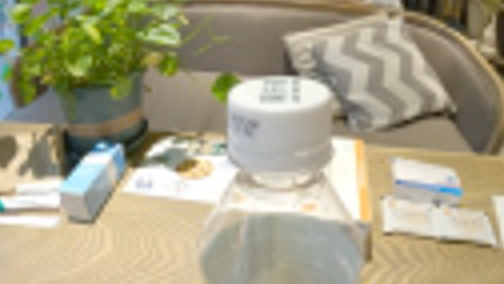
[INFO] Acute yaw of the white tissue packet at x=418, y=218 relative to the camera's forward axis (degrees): 74
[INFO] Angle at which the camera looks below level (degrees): 29
